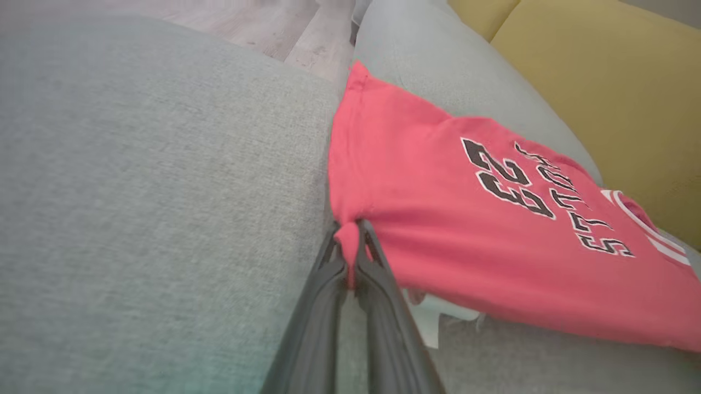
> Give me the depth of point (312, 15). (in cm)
The camera is 158.4 centimeters from point (312, 15).
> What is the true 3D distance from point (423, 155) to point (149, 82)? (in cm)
19.4 centimeters or so.
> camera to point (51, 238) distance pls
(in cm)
Depth: 9.7 centimeters.
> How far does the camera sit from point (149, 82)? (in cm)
17.5 centimeters or so.
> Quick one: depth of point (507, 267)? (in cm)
About 13.5 centimeters.
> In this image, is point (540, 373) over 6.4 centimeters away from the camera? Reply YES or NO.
YES.
